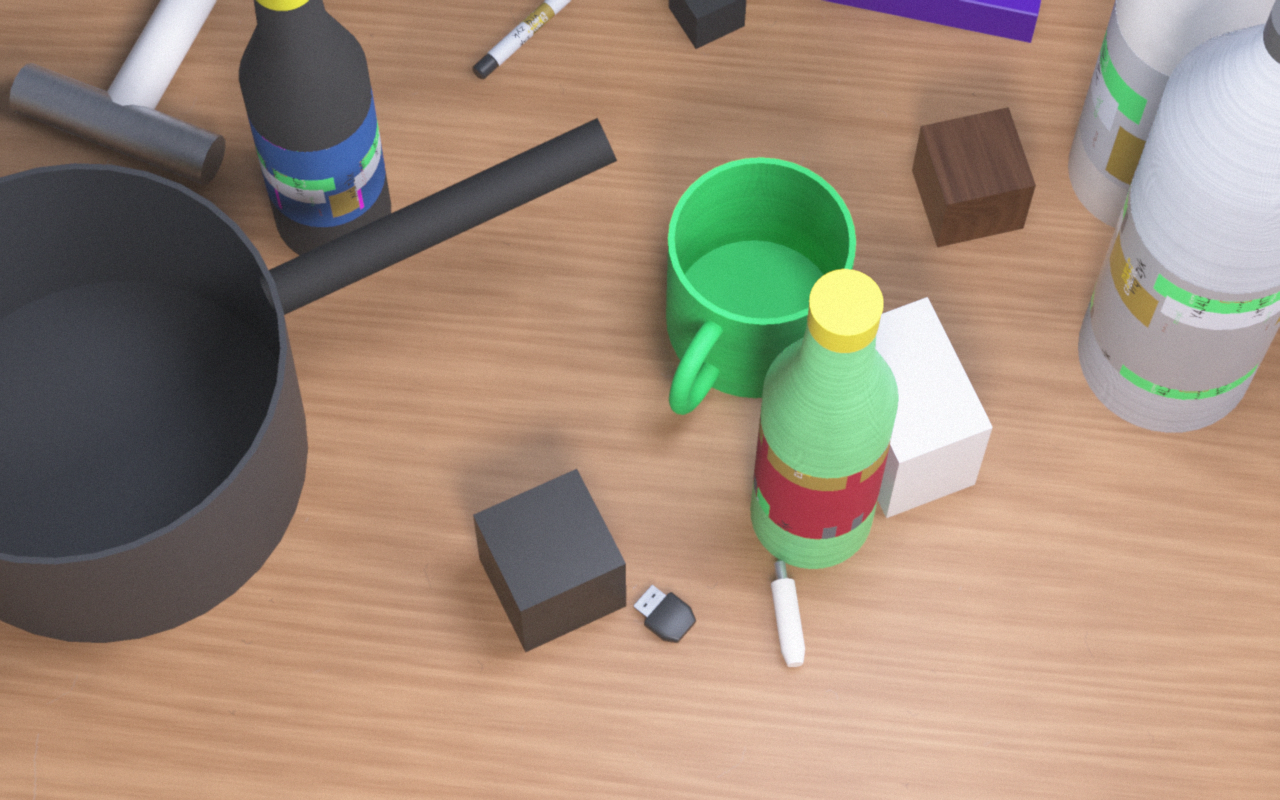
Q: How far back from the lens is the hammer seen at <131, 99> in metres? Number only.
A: 1.37
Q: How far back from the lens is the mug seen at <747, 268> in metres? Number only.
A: 1.35
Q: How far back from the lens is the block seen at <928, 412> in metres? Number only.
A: 1.25
